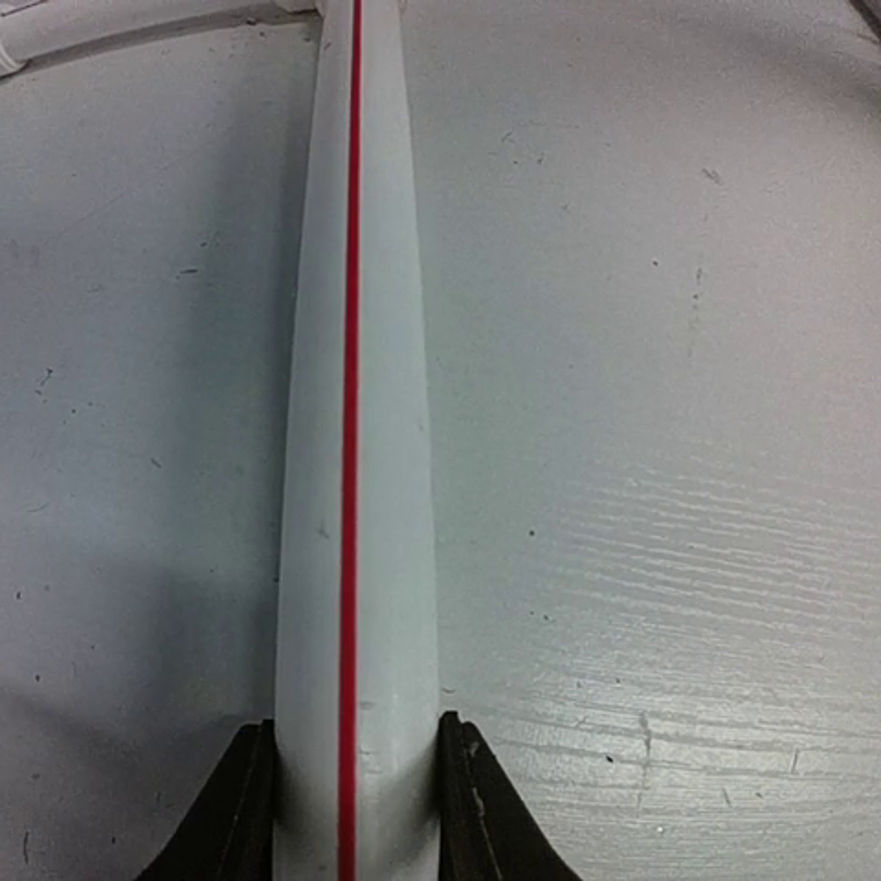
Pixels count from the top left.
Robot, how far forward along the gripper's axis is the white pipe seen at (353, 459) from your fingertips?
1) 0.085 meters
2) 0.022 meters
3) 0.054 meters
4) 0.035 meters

4

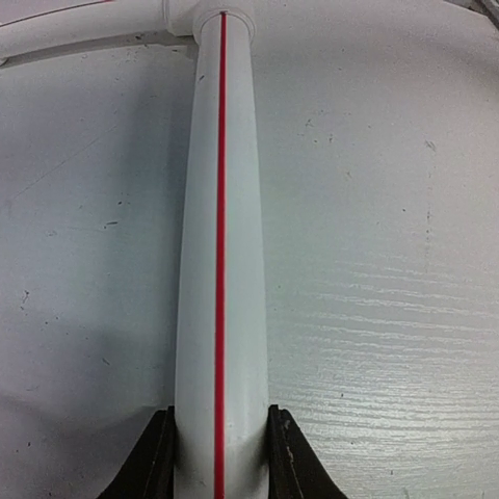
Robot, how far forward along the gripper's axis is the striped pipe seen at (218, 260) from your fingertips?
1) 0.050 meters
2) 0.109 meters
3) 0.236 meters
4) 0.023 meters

4

